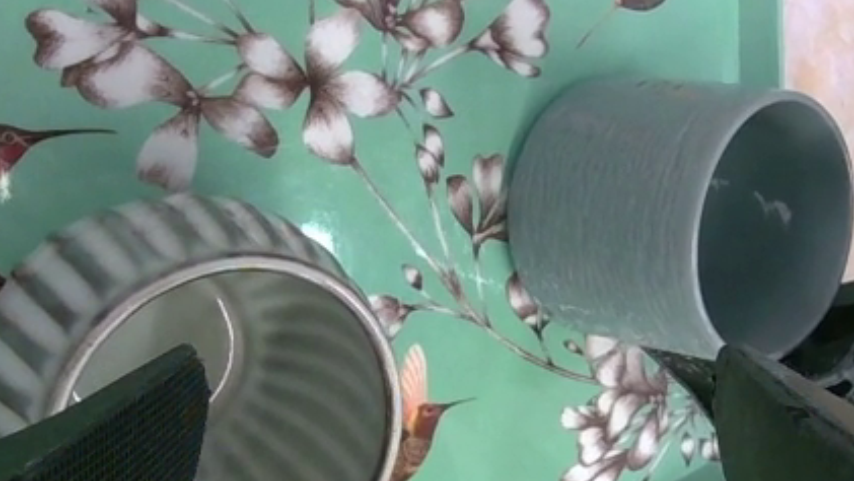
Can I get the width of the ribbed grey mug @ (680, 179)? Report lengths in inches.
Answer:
4.8 in
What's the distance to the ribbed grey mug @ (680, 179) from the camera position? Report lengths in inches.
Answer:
10.7 in
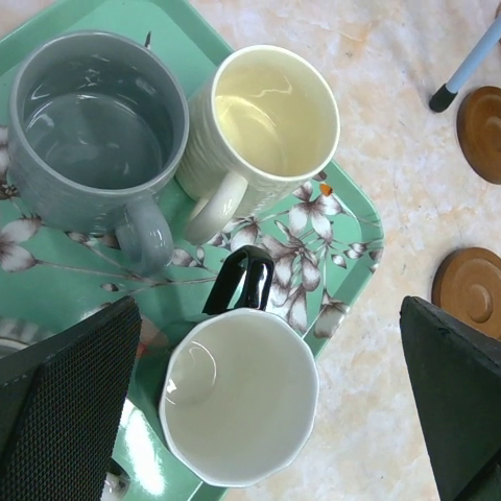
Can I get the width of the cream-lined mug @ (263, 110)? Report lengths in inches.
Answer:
3.4 in
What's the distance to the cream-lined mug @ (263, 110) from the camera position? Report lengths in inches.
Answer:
14.0 in
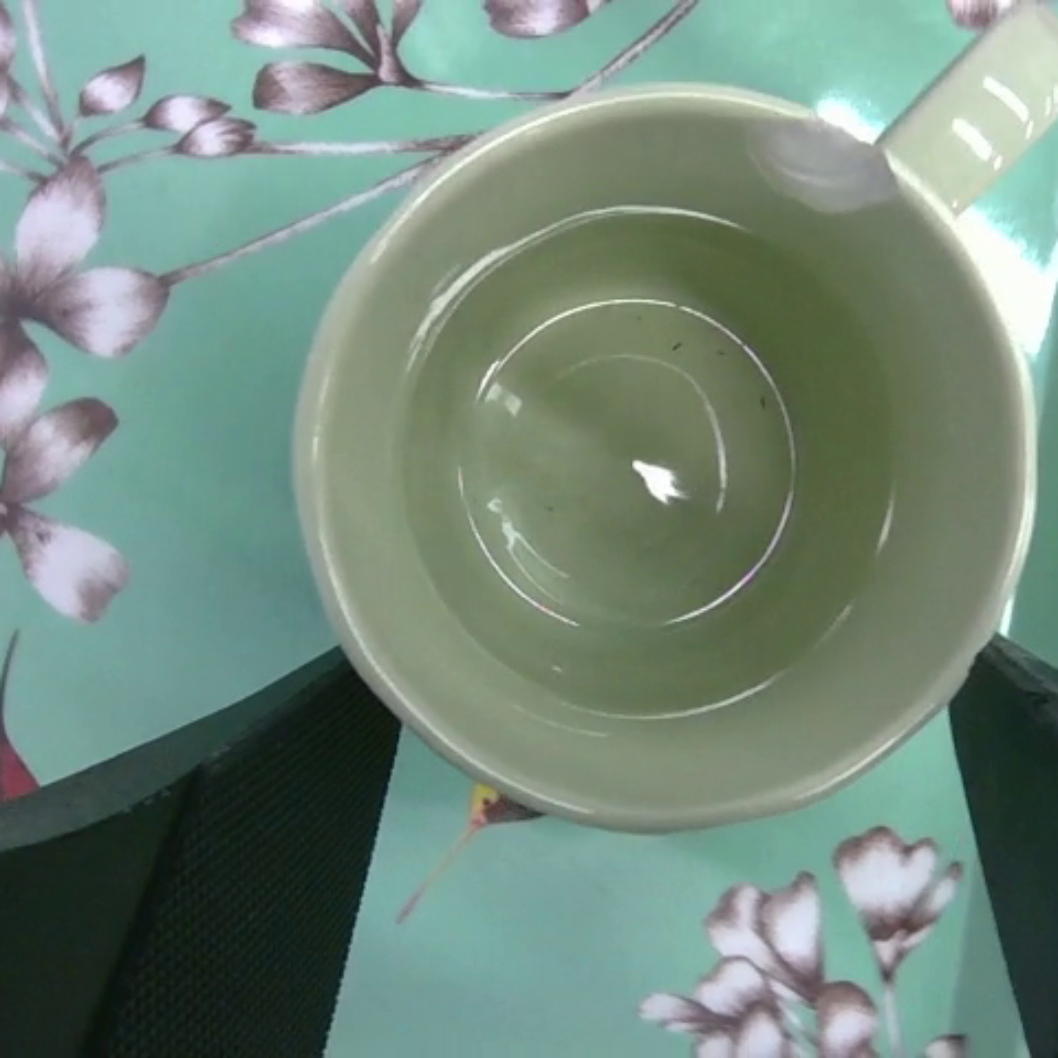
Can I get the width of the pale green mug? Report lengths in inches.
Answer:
3.4 in
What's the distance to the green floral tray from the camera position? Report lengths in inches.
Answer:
7.2 in
